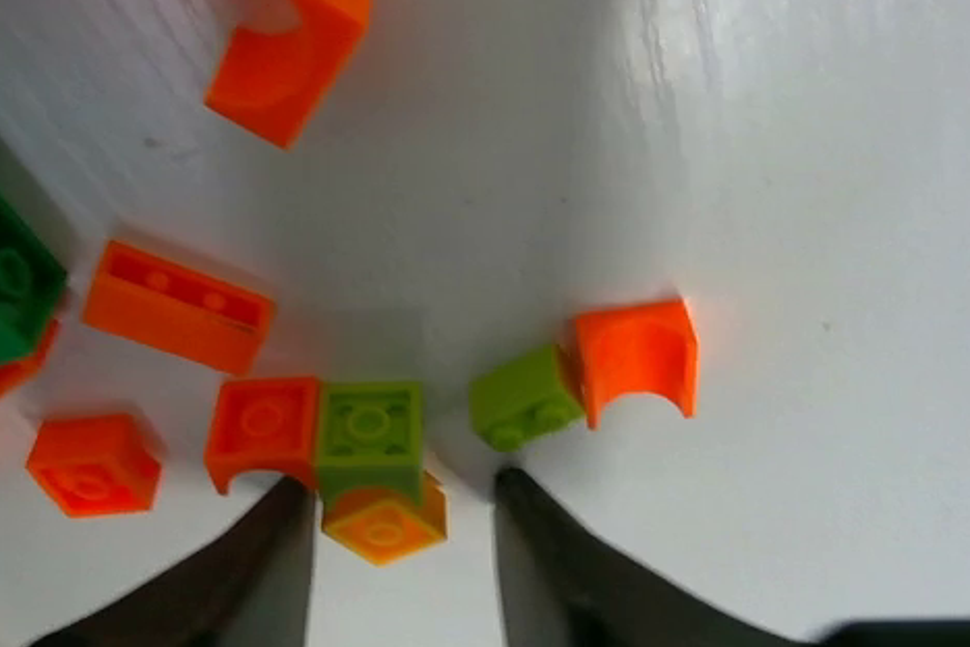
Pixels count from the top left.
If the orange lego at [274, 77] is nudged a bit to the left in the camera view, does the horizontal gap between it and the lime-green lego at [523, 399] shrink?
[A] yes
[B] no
[B] no

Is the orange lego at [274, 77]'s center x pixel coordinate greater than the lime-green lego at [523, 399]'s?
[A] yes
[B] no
[B] no

